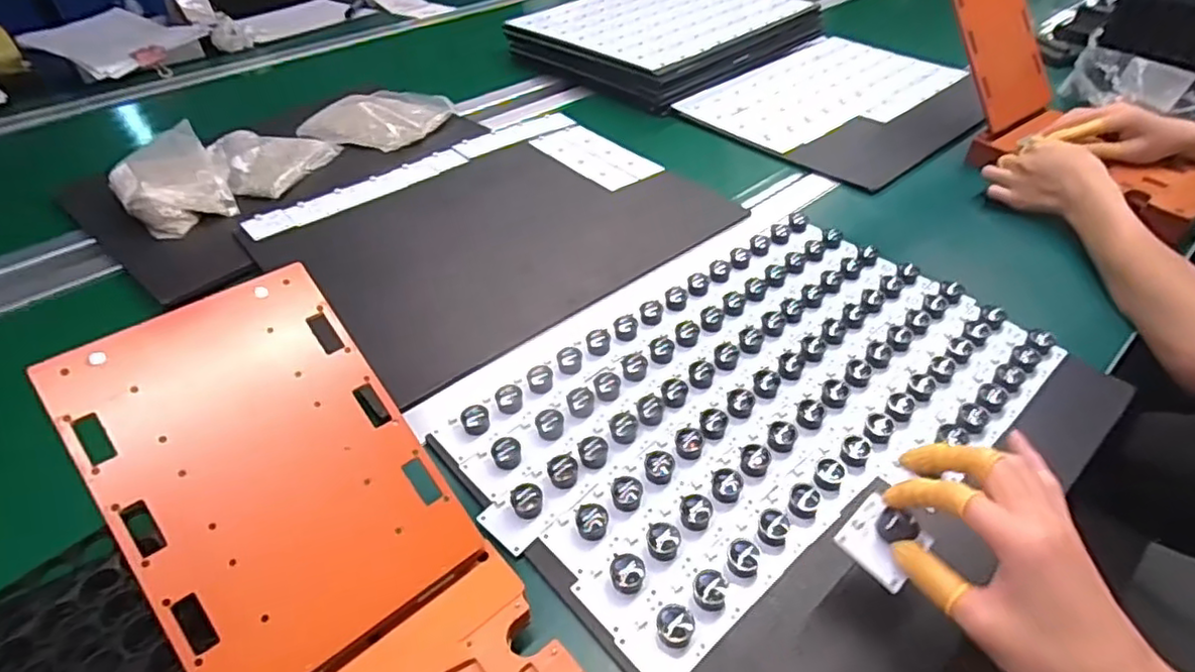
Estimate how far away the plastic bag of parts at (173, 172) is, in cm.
77.8
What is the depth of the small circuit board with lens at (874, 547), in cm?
39.3
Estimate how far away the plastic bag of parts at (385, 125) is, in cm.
92.6
